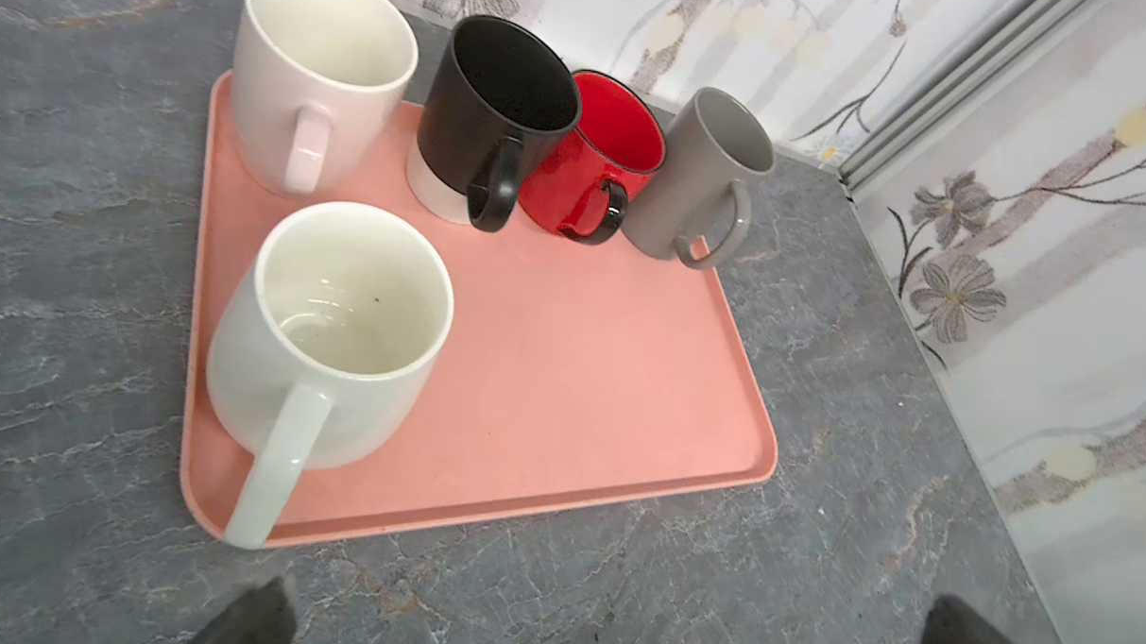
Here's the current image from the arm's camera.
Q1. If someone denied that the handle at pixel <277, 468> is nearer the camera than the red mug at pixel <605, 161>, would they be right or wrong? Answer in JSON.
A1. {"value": "wrong"}

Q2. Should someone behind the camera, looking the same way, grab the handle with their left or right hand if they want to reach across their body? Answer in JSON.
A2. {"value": "right"}

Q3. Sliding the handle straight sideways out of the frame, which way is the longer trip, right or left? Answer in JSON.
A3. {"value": "right"}

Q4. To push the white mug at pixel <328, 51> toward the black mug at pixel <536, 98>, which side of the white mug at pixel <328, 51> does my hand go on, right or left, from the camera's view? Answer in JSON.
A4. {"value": "left"}

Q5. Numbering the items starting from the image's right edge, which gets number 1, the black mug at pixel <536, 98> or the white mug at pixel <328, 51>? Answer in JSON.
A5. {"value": "the black mug"}

